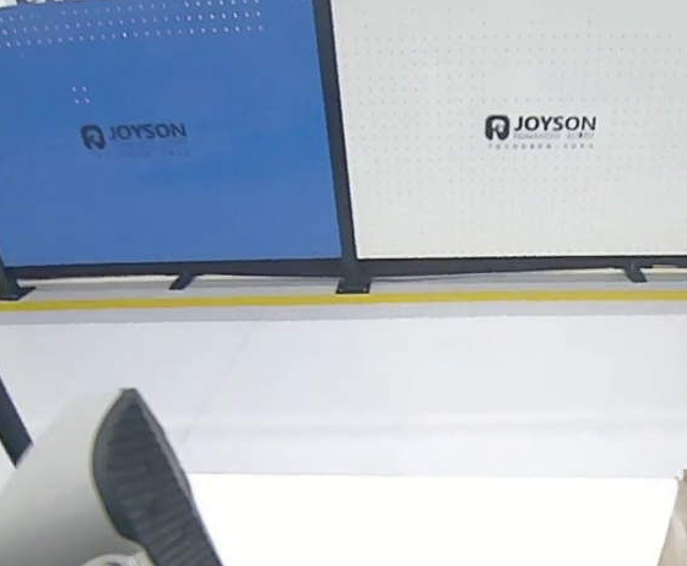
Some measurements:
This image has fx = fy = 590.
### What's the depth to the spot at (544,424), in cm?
Close to 152.4 centimetres.

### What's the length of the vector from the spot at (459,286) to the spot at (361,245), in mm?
I'd say 429 millimetres.

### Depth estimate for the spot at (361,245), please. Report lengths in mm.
2440 millimetres.

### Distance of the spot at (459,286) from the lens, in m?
The camera is 2.433 metres from the spot at (459,286).

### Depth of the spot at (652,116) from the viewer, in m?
Estimated at 2.073 metres.

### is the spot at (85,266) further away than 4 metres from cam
No

